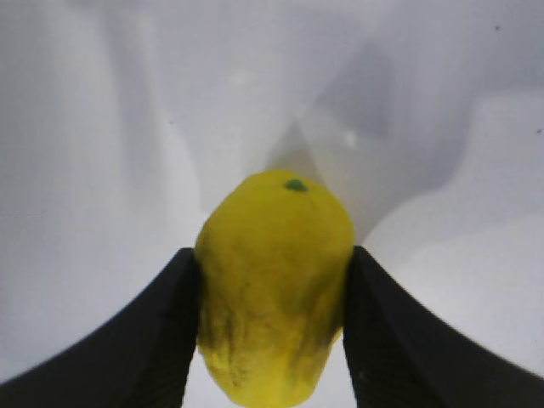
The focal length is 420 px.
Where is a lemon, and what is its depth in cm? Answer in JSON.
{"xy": [274, 251], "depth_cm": 10.0}
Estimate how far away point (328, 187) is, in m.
0.13
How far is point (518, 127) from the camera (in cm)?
11.4
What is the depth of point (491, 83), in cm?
11.2
